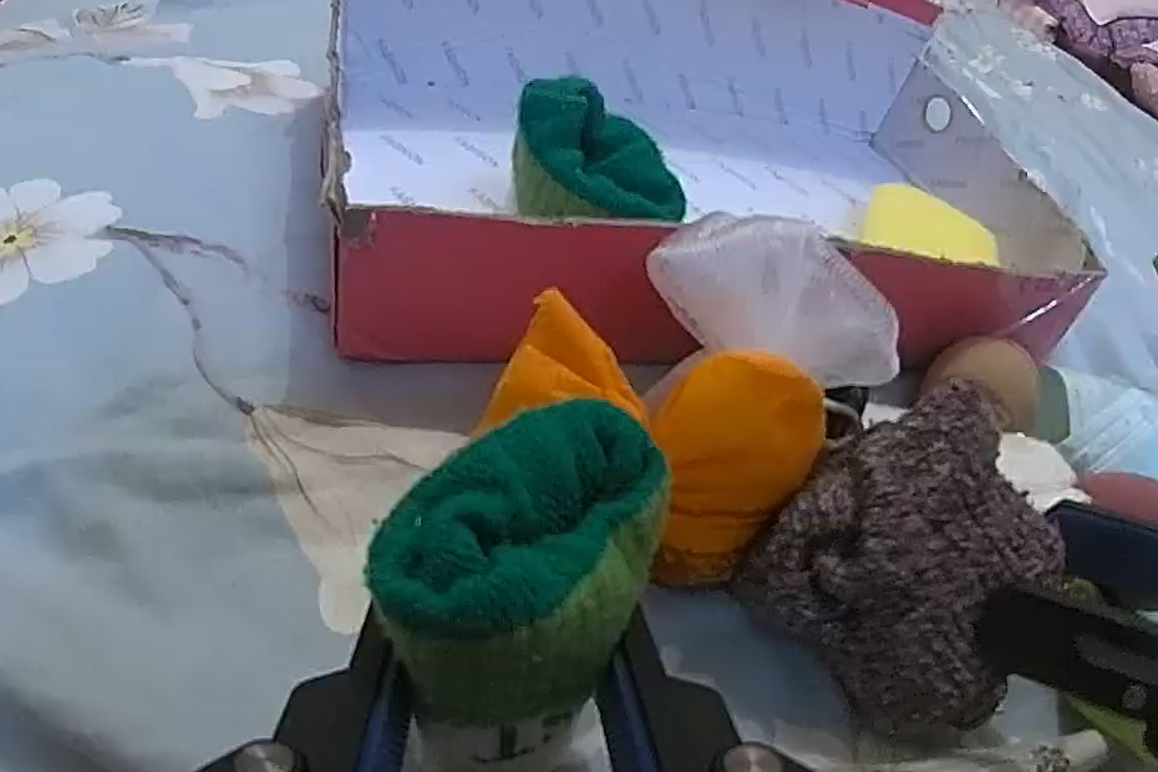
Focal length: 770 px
Q1. If a printed copy of the photo were rotated by 180 degrees twice, where would the yellow sponge be, left or right?
A1. right

Q2. Sorting objects by depth in ascending order, with depth measured from the camera, which comes last, the yellow sponge or the rolled green sock at pixel [518, 555]?
A2. the yellow sponge

Q3. If the yellow sponge were knocked straight sideways toward the farther of the photo's left and right edges, which edge would it head for, left or right?
A3. left

Q4. Which would a lidar pulse from the camera bounce back from sooner: the rolled green sock at pixel [518, 555] or the yellow sponge?
A4. the rolled green sock

Q5. If the photo is trimmed a little at a time from the bottom, which of the rolled green sock at pixel [518, 555] or the yellow sponge gets cut off first?
A5. the rolled green sock

Q6. If the photo were a map with north at the top, would the yellow sponge be north of the rolled green sock at pixel [518, 555]?
A6. yes

